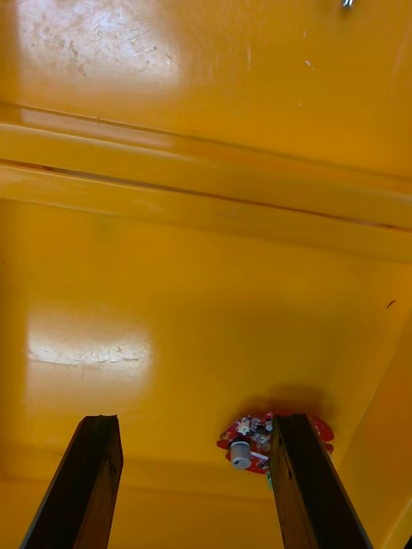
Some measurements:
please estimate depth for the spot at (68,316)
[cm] 24.0 cm.
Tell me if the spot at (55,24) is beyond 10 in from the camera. No.
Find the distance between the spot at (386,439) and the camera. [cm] 25.2 cm.
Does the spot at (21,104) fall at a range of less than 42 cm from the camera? Yes.
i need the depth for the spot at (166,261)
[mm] 225 mm.
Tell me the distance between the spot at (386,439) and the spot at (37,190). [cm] 28.9 cm.
